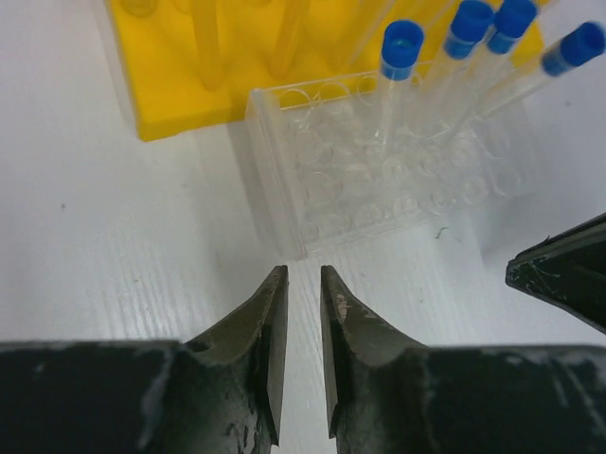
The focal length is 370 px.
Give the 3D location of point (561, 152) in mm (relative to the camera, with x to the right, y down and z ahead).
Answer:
(159, -46, 230)

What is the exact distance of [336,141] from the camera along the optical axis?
197 millimetres

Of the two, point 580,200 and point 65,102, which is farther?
point 580,200

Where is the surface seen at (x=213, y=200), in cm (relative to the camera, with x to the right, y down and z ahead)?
(-4.7, -1.2, 18.1)

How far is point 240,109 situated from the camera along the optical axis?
179 millimetres

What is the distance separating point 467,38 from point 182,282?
15.4 cm

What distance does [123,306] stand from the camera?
16.8 centimetres

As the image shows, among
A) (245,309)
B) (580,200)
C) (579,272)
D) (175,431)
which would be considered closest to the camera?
(175,431)

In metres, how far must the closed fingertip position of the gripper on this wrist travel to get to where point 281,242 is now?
0.039

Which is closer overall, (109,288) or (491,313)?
(109,288)

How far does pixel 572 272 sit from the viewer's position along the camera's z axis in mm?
155

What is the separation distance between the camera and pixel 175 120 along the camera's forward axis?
16.9 centimetres

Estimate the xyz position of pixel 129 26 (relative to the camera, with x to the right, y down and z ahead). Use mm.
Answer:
(-81, -90, 165)

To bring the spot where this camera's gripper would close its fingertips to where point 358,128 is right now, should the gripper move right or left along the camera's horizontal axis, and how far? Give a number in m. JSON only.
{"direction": "right", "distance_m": 0.029}

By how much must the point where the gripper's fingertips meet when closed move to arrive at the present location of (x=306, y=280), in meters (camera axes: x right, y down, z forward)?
(0.001, 0.008, 0.039)

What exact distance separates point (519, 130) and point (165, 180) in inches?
8.13

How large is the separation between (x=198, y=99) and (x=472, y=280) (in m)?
0.174

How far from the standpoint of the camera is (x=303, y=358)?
185 millimetres

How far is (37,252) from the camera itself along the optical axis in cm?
16.2

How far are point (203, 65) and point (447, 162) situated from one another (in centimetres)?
13.9

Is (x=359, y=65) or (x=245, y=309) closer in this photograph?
(x=245, y=309)

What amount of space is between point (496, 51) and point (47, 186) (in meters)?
0.196

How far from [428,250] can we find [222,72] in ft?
0.458

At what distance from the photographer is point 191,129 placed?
0.180m

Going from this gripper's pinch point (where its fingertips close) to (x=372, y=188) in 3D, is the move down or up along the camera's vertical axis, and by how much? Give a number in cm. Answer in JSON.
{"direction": "up", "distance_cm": 3.9}

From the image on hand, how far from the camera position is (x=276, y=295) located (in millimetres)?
109

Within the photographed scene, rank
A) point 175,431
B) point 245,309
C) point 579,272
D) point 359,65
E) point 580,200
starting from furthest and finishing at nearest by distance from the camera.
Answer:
point 580,200
point 359,65
point 579,272
point 245,309
point 175,431
